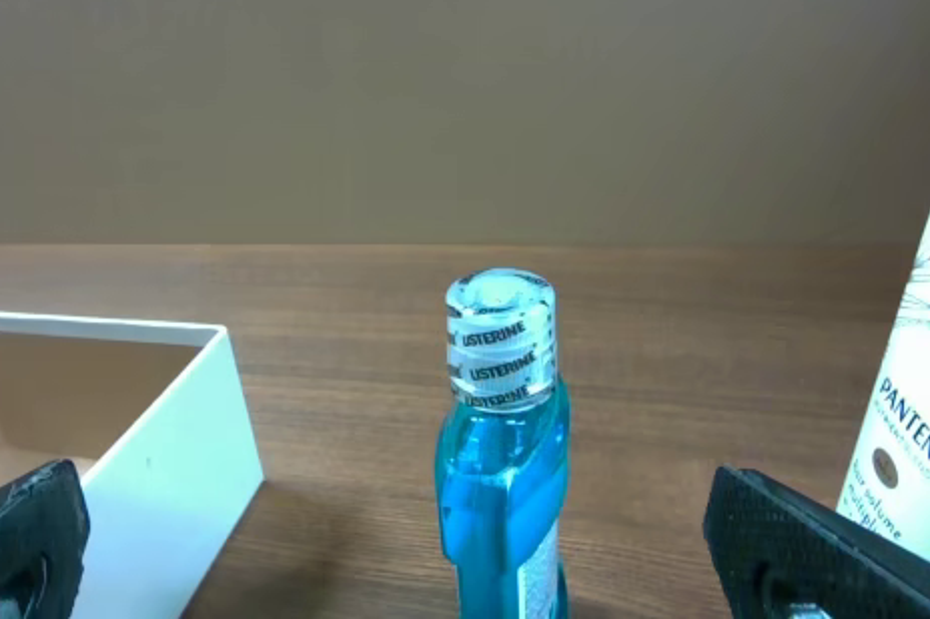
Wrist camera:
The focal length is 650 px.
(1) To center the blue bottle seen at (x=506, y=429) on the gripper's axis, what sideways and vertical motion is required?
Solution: right: 2.5 cm; down: 4.5 cm
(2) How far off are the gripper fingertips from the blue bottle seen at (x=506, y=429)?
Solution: ~8.7 cm
